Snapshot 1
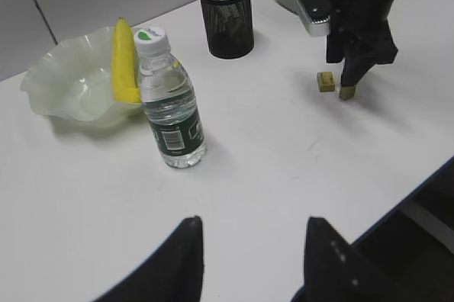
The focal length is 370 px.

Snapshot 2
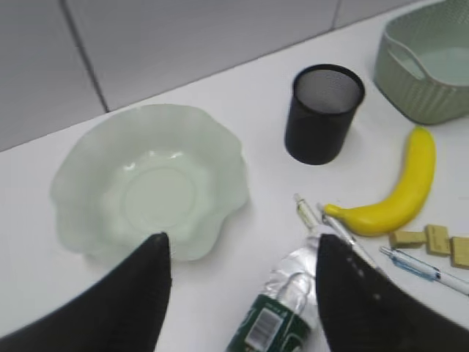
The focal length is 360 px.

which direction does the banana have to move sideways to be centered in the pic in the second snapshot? left
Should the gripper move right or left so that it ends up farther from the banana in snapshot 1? right
